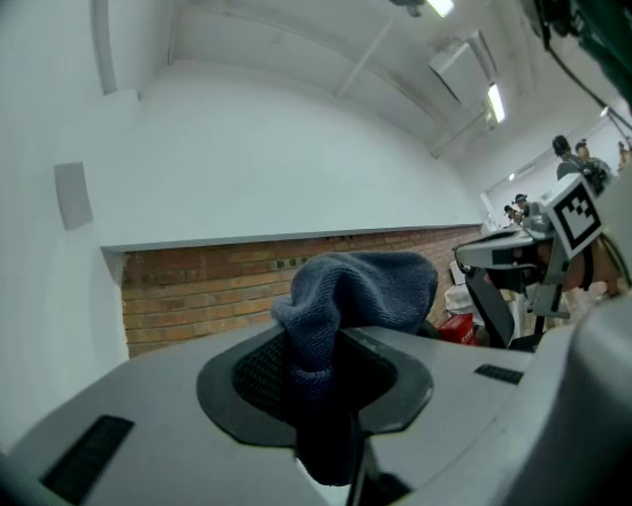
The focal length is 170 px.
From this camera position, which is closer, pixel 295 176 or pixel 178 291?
pixel 178 291

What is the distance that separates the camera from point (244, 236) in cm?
65.9

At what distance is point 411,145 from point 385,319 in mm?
3000

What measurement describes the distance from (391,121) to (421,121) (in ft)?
2.031

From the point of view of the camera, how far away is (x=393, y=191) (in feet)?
4.371

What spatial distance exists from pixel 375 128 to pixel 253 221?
1.934 metres

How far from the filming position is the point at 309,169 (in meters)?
0.949

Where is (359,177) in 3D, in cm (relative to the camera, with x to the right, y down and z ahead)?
(31.3, -53.4, 115.5)

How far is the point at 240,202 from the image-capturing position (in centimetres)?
68.8

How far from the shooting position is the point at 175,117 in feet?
2.052

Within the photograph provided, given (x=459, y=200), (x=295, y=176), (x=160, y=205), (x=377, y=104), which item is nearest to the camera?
(x=160, y=205)

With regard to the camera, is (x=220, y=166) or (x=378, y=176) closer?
(x=220, y=166)

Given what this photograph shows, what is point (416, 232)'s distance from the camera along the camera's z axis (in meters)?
1.538

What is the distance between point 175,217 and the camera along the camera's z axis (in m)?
0.539

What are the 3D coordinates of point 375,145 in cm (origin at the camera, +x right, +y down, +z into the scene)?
(60.4, -106.3, 150.4)

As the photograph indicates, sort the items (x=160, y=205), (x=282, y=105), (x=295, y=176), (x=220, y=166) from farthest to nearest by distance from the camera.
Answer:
(x=282, y=105), (x=295, y=176), (x=220, y=166), (x=160, y=205)

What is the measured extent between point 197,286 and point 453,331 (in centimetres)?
169.0

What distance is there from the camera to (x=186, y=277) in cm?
62.6

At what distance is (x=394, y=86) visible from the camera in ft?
5.174

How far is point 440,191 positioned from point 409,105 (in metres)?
1.373

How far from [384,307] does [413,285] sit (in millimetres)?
26

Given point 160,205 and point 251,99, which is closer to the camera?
point 160,205

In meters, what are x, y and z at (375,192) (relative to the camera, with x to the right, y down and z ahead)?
(0.436, -0.436, 1.190)
